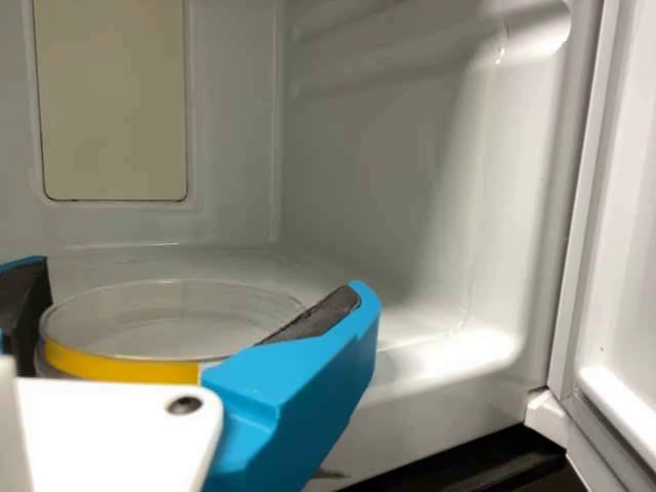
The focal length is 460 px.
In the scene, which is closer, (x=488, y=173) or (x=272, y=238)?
(x=488, y=173)

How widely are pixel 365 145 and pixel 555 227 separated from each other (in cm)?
14.2

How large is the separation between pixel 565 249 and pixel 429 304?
77 mm

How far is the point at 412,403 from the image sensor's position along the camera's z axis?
0.182 m

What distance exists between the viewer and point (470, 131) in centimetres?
22.4

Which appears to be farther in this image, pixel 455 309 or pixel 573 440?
pixel 455 309

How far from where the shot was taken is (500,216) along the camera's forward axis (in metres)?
0.212

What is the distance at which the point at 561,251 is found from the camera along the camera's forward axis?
200 millimetres

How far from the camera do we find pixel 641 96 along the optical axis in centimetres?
15.7

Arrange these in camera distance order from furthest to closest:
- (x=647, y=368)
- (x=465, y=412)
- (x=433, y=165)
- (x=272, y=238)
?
(x=272, y=238) > (x=433, y=165) > (x=465, y=412) > (x=647, y=368)

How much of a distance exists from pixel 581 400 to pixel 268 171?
298 mm

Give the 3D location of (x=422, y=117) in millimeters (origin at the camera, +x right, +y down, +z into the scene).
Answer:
(52, -70, 254)

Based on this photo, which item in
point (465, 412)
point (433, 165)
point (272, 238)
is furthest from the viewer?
point (272, 238)

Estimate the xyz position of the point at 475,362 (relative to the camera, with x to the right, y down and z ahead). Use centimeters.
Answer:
(6.4, 5.1, 20.2)

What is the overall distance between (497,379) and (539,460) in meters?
0.043

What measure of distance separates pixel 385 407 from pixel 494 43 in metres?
0.165

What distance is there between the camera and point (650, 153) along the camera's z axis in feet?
0.505

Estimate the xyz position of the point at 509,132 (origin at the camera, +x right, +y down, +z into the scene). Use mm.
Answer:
(80, -50, 205)

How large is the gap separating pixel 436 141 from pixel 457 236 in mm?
52

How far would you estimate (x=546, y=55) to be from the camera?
0.620ft

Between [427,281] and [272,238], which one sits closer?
[427,281]

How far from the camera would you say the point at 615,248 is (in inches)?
6.61

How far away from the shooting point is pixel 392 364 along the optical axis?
193 mm
